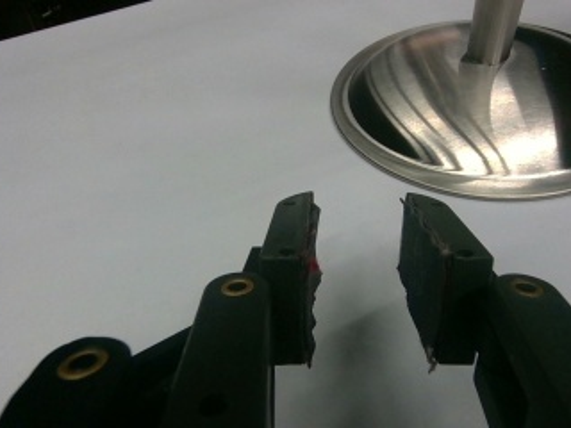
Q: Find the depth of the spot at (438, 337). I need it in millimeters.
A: It's 74 millimeters away.
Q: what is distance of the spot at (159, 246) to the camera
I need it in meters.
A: Somewhere near 0.154 meters.
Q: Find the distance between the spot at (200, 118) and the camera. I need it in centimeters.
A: Estimated at 20.6 centimeters.
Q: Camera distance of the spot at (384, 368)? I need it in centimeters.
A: Maybe 10.9 centimeters.
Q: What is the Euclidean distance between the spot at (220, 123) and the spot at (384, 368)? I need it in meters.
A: It's about 0.142 meters.
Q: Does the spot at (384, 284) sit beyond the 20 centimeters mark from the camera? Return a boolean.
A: false
